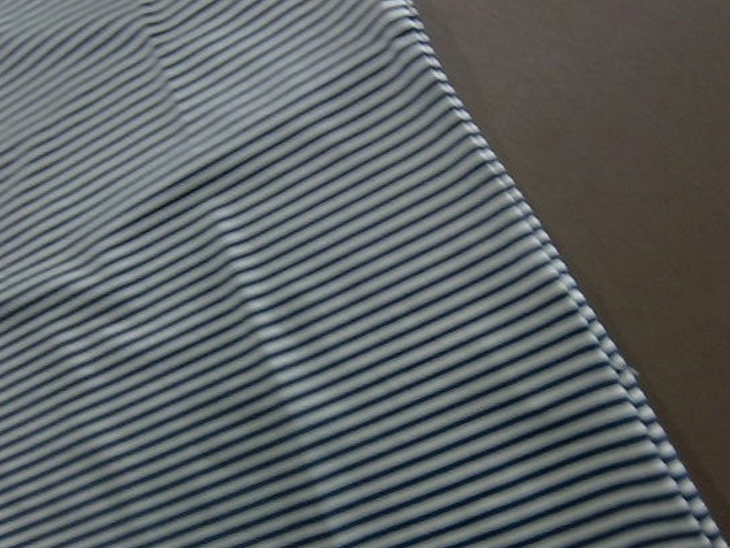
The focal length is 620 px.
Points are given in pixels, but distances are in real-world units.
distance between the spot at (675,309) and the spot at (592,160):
0.06 m
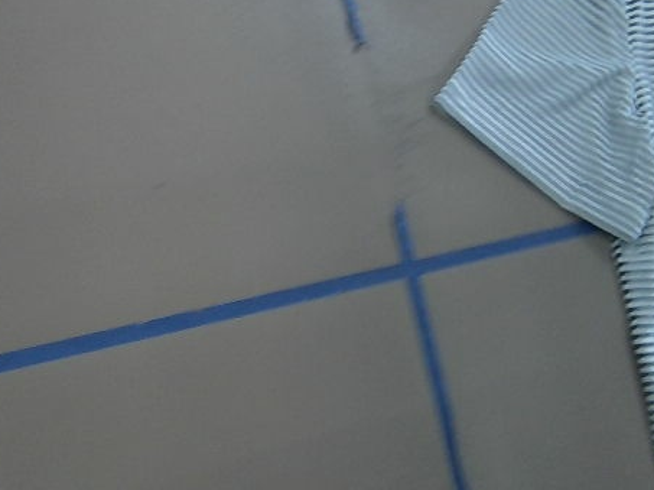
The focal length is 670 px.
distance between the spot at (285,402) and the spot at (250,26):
0.23 m
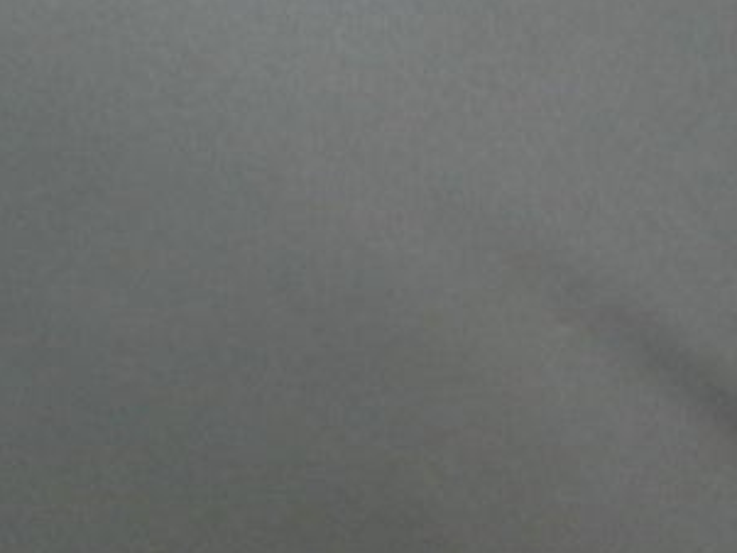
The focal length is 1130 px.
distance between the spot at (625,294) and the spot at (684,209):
0.02 m
